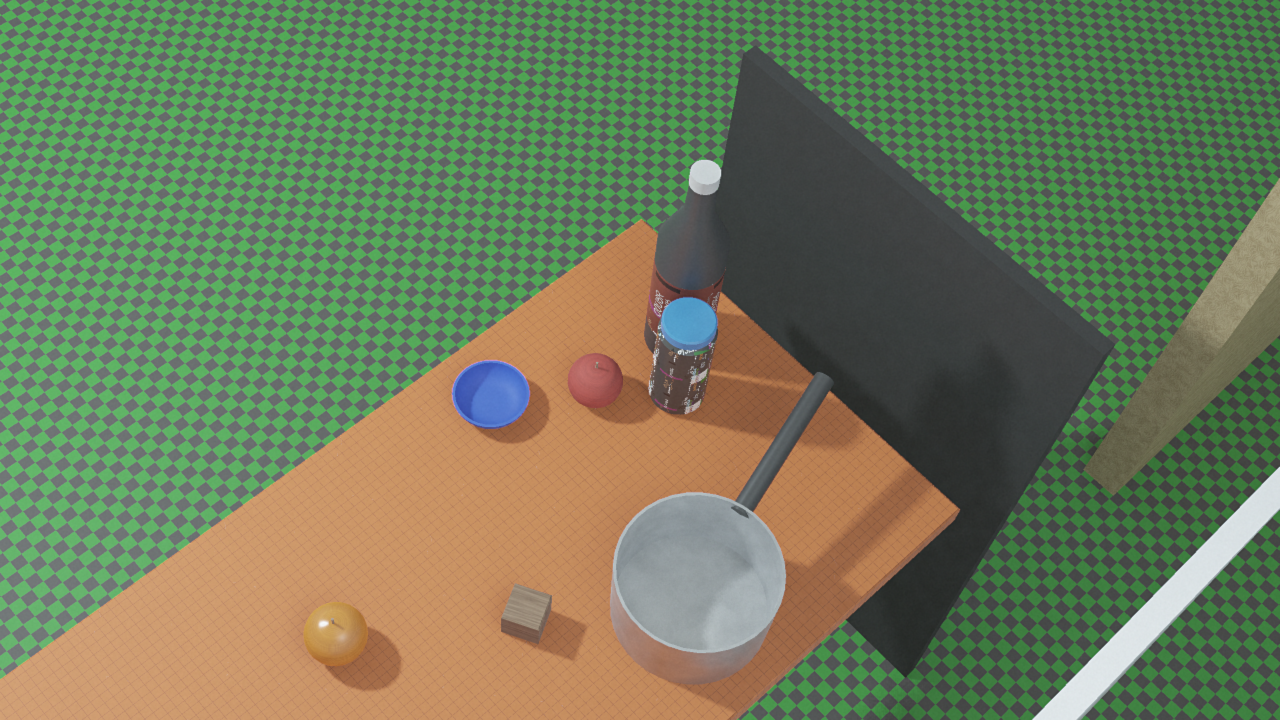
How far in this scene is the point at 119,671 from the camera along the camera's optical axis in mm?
1580

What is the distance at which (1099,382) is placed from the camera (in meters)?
2.764

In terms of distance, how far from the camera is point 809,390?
5.455ft

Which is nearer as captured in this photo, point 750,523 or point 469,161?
point 750,523

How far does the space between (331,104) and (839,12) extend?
1003 mm

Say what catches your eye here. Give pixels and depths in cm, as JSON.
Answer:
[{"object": "jar", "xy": [683, 355], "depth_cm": 166.1}, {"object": "pot", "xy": [705, 571], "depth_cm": 167.5}]

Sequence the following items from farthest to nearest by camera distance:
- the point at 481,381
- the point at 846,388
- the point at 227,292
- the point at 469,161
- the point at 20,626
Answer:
the point at 469,161 → the point at 227,292 → the point at 20,626 → the point at 846,388 → the point at 481,381

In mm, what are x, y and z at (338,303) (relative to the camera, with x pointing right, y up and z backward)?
(-511, 96, -2735)

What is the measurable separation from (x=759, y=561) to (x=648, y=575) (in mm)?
116

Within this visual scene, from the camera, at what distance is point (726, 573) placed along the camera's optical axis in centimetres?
167.6

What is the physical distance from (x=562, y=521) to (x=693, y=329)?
247mm

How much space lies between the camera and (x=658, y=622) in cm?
164.3

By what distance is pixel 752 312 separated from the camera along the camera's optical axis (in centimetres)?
215.9

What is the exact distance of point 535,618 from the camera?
1597 millimetres

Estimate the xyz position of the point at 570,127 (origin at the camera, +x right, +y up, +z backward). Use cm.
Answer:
(-12.8, 42.8, -296.7)

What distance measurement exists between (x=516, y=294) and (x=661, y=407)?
3.431 ft

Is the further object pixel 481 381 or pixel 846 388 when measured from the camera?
pixel 846 388

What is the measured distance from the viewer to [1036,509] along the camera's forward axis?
2.628 metres
